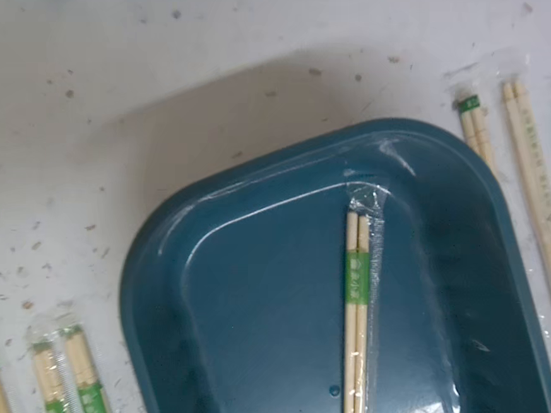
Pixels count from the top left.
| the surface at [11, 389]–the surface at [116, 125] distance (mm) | 154 |
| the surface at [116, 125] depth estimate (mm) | 231 |
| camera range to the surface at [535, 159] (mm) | 240 |
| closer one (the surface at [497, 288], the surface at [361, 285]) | surface at [497, 288] |
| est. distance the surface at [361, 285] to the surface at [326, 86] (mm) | 102 |
